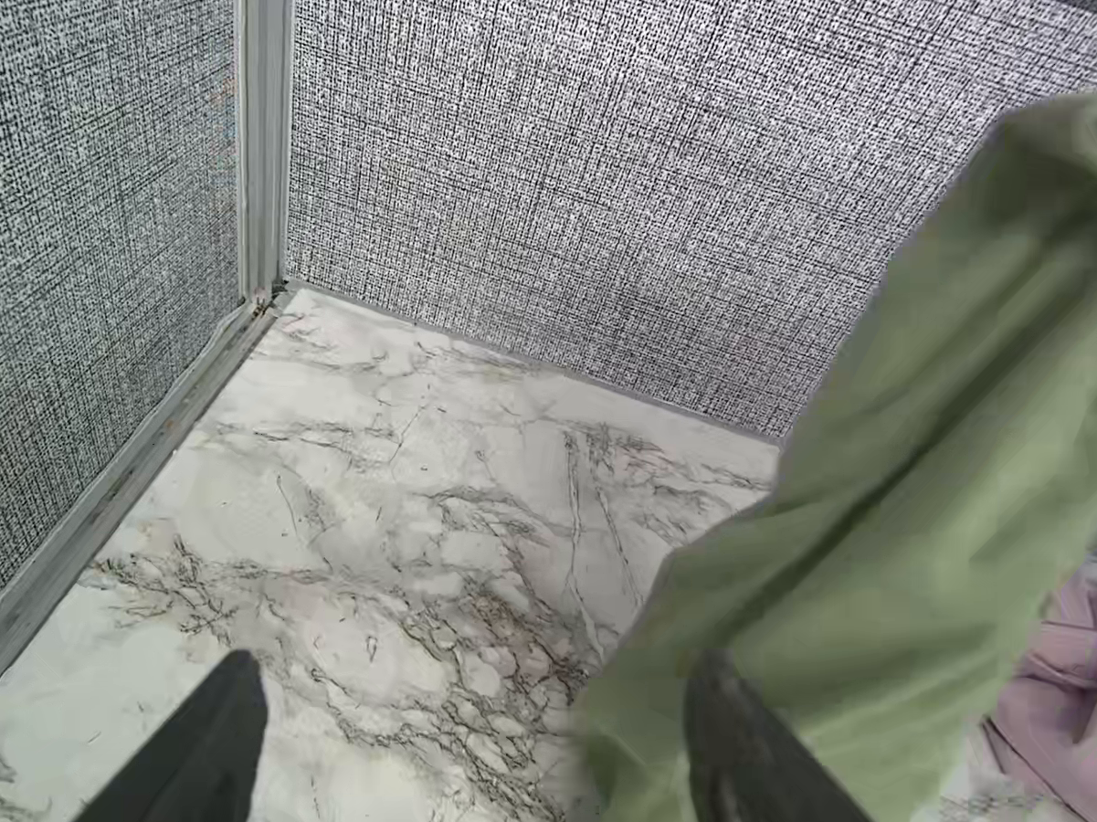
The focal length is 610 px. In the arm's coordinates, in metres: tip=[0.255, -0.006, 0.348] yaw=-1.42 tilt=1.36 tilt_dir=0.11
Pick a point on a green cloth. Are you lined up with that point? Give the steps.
Green cloth: at (1041, 355)
Where the gripper would land, going straight down: below the image
Gap right in the image ≈ 0.159 m
Gap up in the image ≈ 0.086 m
Image right, in the arm's axes = (cos(yaw), sin(yaw)) = (cos(-1.42), sin(-1.42)) = (0.150, -0.989)
Image up, in the arm's axes = (-sin(yaw), cos(yaw)) = (0.989, 0.150)
Move = gap right × image right + gap up × image up = 0.159 × (0.150, -0.989) + 0.086 × (0.989, 0.150) = (0.109, -0.144) m
New position = tip + move = (0.255, -0.006) + (0.109, -0.144) = (0.364, -0.150) m
Distance to move = √(0.109² + (-0.144)²) = 0.181 m
Lined up (within 0.02 m)? 0.181 ≥ 0.02, so no
